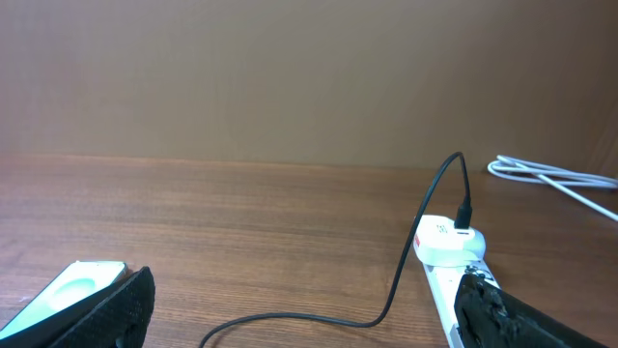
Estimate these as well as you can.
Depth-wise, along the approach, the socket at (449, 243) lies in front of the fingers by 7.8in.
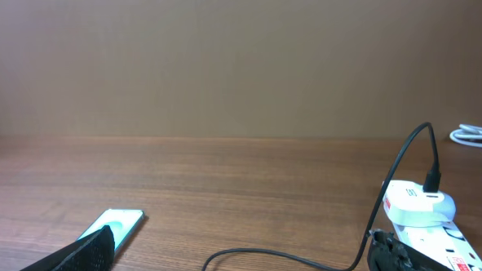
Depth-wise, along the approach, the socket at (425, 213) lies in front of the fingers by 6.8in.
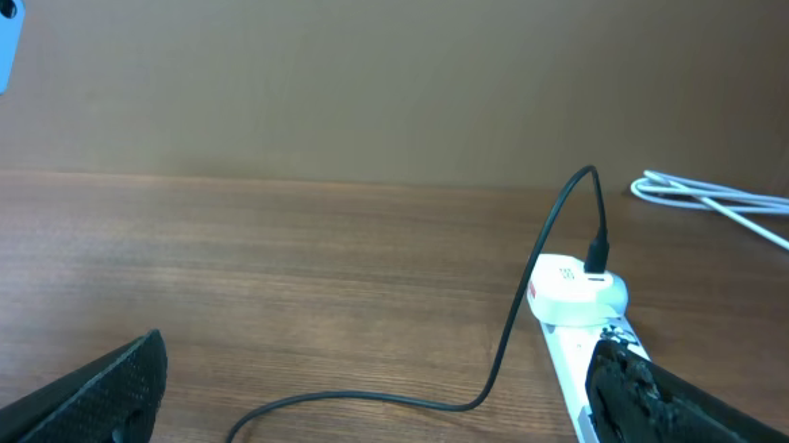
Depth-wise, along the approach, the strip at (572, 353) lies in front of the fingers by 6.7in.
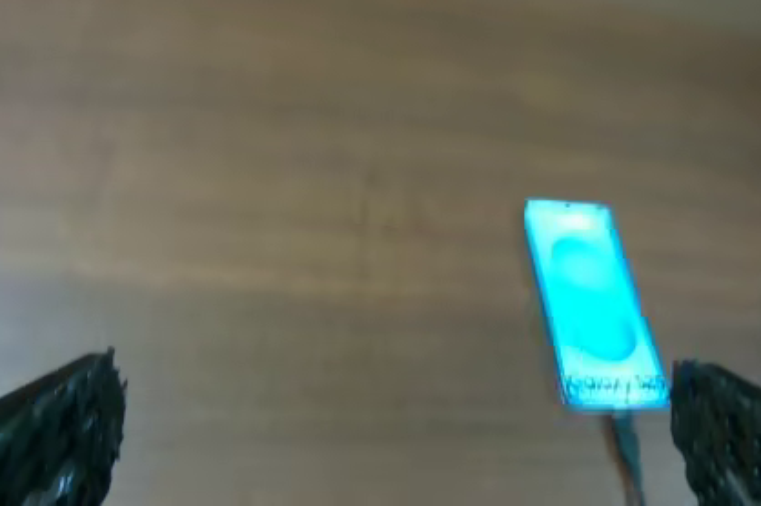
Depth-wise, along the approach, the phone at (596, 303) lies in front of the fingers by 9.4in.
